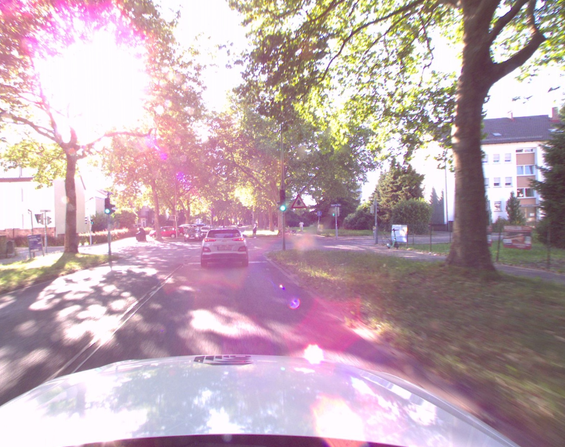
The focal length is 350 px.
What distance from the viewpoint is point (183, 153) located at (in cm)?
3753

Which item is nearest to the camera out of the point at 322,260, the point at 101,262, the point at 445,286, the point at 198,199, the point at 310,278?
the point at 445,286

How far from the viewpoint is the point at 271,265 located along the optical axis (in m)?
13.3

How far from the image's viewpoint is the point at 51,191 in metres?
35.6

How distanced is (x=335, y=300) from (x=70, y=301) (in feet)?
17.8

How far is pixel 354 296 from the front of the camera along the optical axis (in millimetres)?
7042

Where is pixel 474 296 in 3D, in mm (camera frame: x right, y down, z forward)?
(3164, 1232, 6720)

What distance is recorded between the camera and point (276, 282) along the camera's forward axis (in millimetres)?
9443

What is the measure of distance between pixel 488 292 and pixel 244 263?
25.1 feet

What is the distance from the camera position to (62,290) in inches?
307

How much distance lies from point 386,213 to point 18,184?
46.3 meters

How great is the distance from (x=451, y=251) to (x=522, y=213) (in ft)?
139

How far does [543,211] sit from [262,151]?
2016 centimetres

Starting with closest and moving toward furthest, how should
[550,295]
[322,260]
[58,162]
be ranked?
[550,295]
[322,260]
[58,162]

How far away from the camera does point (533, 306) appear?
6106 mm

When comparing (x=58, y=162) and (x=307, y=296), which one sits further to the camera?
(x=58, y=162)

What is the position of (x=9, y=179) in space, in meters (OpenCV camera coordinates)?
(-31.05, -5.00, 34.50)

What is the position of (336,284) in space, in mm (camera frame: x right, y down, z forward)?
(1139, 1367, 8368)

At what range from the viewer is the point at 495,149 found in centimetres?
4635

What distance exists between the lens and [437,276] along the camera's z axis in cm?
853

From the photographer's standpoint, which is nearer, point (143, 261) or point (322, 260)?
point (322, 260)

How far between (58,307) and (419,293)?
6.83 meters
